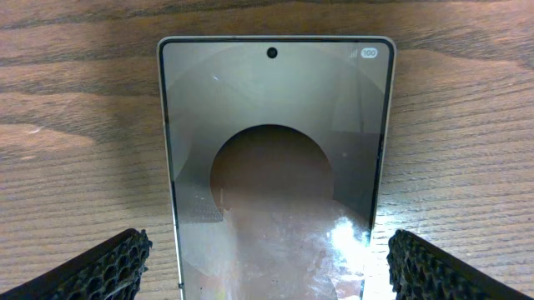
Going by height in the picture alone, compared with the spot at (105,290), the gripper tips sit higher.
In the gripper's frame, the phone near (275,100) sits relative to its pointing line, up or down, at 2 inches up.
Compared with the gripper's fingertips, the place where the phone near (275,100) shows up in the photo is higher.
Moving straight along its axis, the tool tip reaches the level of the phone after 1 inch.
